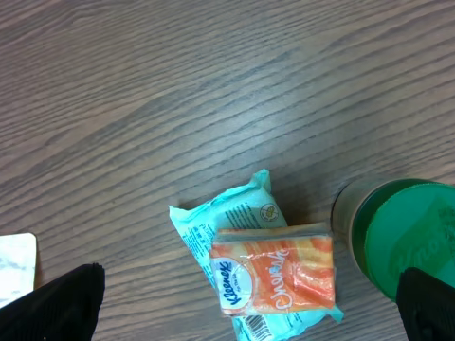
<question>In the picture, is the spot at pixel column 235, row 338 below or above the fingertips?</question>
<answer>Below</answer>
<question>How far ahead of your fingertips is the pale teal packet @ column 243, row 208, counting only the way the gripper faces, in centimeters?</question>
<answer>10.6</answer>
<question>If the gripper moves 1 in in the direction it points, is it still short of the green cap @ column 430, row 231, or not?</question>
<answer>Yes</answer>
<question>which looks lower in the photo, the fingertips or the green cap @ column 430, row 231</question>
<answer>The fingertips</answer>
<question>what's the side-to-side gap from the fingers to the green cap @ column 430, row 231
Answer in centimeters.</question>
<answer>right: 8.9</answer>
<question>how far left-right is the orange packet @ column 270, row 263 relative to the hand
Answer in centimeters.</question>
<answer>right: 1.1</answer>
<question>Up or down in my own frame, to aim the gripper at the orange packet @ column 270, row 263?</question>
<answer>down</answer>
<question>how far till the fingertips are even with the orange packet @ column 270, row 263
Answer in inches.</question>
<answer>2.9</answer>
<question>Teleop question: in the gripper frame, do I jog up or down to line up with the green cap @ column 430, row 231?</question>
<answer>down</answer>
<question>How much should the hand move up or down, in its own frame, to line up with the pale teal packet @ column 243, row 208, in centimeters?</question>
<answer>down: 4.0</answer>
